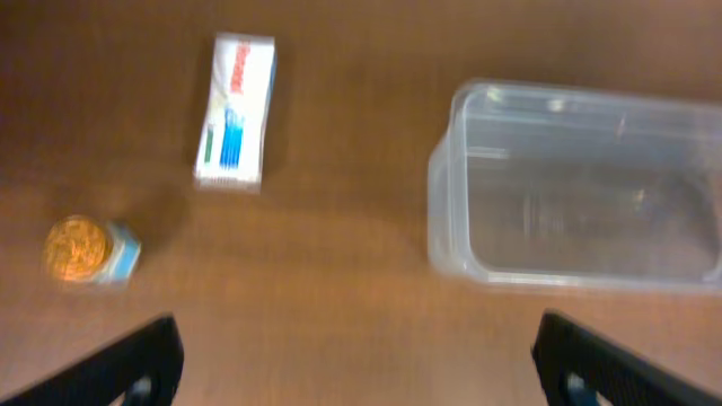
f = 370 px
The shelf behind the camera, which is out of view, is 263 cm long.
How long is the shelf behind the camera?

263 cm

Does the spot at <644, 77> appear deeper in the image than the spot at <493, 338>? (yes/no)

yes

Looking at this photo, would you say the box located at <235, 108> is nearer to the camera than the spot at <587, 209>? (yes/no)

yes

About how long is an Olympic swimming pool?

50 metres

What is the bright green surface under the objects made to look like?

It's brown, not green, and looks like wood.

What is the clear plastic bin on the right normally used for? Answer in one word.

Storage

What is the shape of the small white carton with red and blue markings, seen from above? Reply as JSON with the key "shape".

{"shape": "rectangle"}

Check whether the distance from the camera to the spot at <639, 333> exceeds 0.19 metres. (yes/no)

yes

